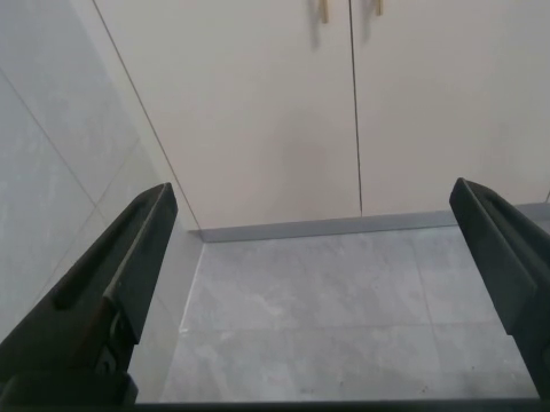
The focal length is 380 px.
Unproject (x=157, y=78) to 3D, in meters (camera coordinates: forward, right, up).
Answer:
(0.695, -0.215, 0.234)

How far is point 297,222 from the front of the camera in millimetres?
948

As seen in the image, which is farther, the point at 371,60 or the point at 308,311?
the point at 308,311

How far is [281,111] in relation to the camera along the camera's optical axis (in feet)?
2.38

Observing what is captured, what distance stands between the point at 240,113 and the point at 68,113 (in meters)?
0.29

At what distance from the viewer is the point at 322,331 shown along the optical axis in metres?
0.83

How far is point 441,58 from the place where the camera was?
0.64 m

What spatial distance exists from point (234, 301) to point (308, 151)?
0.42 metres

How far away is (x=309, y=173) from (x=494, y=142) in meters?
0.38

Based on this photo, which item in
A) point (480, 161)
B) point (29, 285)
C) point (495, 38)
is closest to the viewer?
point (29, 285)

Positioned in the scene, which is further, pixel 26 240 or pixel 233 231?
pixel 233 231

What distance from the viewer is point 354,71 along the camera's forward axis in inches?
26.10

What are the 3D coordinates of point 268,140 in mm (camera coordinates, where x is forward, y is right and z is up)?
(775, -12, 135)

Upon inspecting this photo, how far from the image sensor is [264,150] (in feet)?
2.60

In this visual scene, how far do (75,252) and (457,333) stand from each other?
0.74 metres

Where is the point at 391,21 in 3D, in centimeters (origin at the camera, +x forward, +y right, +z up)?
(59.9, 18.8, 29.9)

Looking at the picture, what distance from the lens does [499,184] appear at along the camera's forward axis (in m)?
0.81

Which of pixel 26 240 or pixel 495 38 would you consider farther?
pixel 495 38

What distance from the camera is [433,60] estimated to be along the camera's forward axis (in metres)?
0.64

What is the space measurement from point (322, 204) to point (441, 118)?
0.32 metres

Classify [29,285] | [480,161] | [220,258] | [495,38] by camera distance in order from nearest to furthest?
[29,285]
[495,38]
[480,161]
[220,258]

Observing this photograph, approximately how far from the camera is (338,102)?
70.6 cm

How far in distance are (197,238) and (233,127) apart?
0.41 meters
